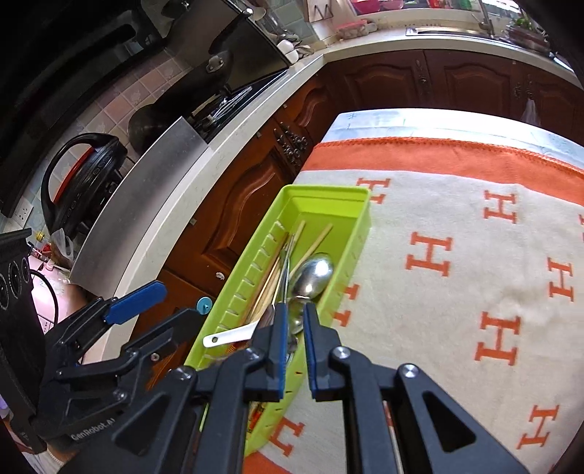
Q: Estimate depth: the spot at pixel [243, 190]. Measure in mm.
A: 446 millimetres
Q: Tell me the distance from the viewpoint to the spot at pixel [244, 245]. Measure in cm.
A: 47.2 centimetres
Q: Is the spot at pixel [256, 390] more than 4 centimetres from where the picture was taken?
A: yes
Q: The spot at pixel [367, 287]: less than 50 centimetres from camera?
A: yes
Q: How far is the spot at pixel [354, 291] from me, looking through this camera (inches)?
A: 8.5 inches
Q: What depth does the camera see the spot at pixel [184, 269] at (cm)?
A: 36.1 centimetres
